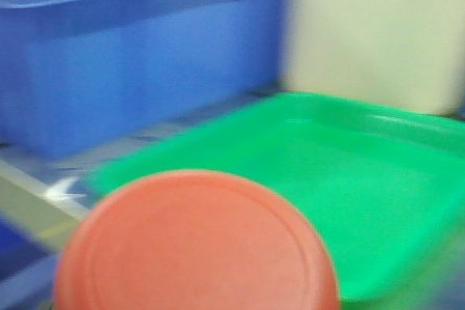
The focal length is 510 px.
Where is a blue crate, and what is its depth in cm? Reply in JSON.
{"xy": [63, 62], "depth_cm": 49.3}
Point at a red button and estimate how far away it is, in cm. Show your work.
Pixel: (197, 293)
Edge pixels: (56, 299), (337, 299)
Apparent span = 337 - 56 = 281 px
Real span ~ 4.2 cm
Distance from the camera = focal length * real span / apparent span = 510 * 4.2 / 281 = 7.6 cm
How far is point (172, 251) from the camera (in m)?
0.077
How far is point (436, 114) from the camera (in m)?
0.598
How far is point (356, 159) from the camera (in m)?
0.487
